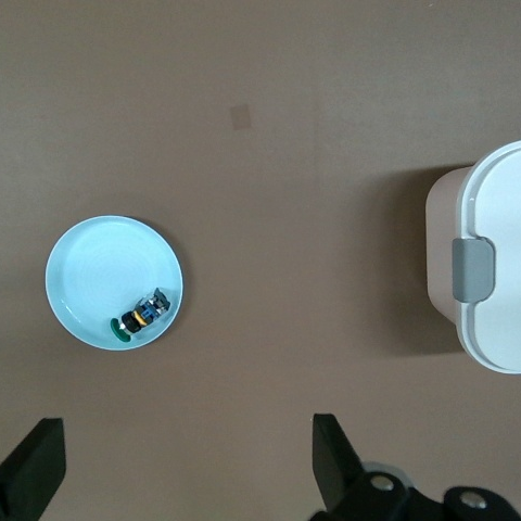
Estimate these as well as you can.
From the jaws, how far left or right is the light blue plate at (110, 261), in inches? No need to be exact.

5 in left

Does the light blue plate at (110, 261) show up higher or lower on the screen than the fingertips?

higher

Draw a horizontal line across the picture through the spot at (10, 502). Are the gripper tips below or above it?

above

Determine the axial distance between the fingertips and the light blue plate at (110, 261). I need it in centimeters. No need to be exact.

~41 cm

